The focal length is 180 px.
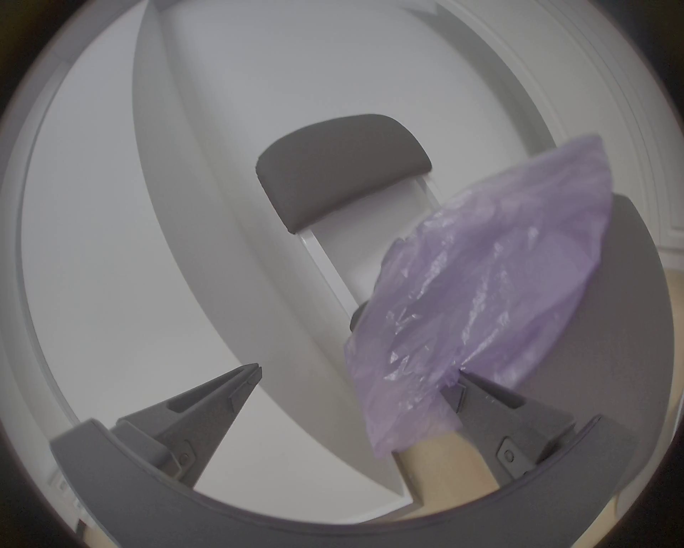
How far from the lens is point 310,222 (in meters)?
0.313

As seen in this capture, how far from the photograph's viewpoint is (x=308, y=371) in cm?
26.3

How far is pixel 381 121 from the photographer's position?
0.361 metres

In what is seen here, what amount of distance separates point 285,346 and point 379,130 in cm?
47.9

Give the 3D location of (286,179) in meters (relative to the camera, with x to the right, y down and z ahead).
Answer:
(-0.096, -0.168, 0.294)

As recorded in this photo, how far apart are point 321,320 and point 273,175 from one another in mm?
323

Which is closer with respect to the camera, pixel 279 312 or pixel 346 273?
pixel 279 312

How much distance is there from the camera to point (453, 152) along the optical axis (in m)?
0.459

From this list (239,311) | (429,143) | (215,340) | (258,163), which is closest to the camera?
(215,340)

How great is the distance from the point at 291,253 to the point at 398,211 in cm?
28.3

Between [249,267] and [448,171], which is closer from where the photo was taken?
[249,267]

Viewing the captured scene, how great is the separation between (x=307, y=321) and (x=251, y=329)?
0.790 ft

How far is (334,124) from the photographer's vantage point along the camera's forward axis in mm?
331

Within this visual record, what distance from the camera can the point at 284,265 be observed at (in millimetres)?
403

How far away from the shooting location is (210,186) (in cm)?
30.0

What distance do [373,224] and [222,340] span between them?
39.0 cm

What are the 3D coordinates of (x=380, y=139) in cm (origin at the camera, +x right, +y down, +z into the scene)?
(8.6, -30.1, 34.8)

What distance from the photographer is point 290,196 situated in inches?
11.59

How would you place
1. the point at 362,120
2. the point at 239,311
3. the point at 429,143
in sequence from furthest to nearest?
1. the point at 429,143
2. the point at 362,120
3. the point at 239,311

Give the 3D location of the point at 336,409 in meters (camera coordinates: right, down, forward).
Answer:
(-0.008, 0.215, 0.256)

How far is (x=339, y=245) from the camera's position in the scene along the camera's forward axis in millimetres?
421

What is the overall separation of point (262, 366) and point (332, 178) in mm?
311
